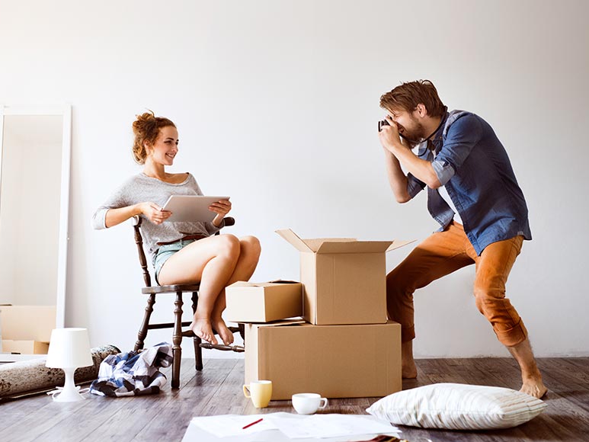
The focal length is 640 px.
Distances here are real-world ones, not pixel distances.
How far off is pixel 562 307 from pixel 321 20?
6.87ft

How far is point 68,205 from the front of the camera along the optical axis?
3.61 metres

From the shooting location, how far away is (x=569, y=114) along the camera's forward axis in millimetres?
3602

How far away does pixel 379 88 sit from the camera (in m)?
3.62

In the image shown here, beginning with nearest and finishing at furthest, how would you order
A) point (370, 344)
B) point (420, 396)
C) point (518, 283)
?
point (420, 396) < point (370, 344) < point (518, 283)

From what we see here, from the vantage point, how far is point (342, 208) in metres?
3.56

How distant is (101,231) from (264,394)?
1856 millimetres

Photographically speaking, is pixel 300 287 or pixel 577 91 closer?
pixel 300 287

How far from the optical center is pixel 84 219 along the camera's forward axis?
3612mm

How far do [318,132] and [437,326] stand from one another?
126 cm

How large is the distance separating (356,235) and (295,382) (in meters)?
1.43

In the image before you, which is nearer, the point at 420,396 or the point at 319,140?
the point at 420,396

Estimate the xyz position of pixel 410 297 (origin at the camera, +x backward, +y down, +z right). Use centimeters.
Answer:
(-270, 32, 49)

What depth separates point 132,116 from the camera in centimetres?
364

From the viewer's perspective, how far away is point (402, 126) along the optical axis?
255cm

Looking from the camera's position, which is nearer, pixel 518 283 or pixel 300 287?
pixel 300 287

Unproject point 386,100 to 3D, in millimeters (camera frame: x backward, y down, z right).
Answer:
(-2562, -481, 370)

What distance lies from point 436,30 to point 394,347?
2081mm

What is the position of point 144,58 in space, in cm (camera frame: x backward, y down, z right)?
(-366, -93, -86)

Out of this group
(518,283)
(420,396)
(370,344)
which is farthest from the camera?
(518,283)

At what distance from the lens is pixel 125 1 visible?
369 centimetres

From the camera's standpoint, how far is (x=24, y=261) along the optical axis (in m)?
3.59

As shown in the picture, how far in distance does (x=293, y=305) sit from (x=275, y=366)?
29 cm
